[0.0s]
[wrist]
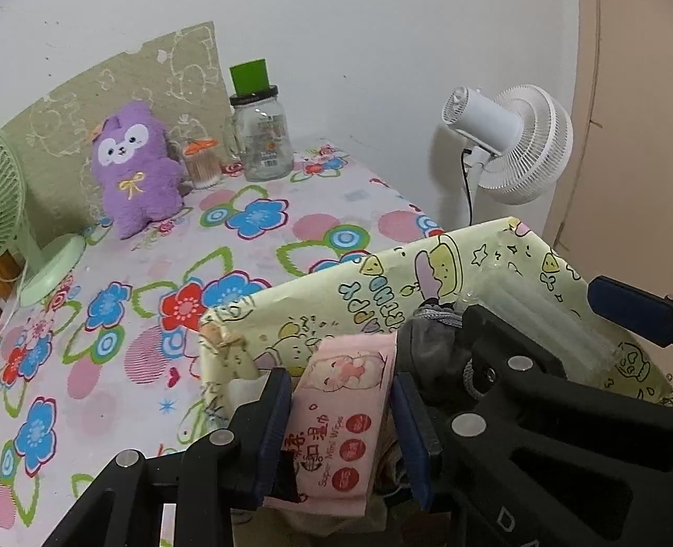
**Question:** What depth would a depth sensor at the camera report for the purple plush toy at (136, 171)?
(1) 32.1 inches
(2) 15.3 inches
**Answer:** (2)

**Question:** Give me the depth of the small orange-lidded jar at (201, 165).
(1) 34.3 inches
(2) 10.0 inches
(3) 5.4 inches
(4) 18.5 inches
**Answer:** (4)

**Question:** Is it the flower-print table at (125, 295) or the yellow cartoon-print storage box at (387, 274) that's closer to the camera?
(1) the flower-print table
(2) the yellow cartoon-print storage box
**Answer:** (2)

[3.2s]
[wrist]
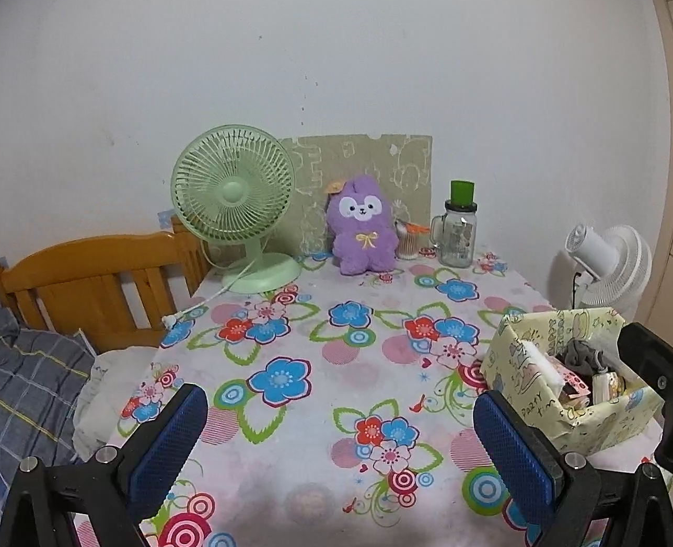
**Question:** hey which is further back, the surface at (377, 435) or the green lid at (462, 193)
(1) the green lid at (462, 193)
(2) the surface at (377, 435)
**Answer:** (1)

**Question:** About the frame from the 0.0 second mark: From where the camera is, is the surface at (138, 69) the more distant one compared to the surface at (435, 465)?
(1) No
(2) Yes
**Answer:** (2)

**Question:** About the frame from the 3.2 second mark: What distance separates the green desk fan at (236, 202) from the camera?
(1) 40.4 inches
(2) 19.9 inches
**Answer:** (2)

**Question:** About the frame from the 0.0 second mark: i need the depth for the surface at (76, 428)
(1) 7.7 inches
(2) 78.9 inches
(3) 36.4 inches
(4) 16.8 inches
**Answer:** (1)

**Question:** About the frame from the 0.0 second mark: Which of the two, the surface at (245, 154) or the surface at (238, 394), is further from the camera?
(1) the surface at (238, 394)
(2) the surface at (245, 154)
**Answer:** (2)

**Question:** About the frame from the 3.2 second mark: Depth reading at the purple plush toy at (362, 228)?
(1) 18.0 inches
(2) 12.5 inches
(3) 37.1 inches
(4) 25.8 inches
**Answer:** (4)

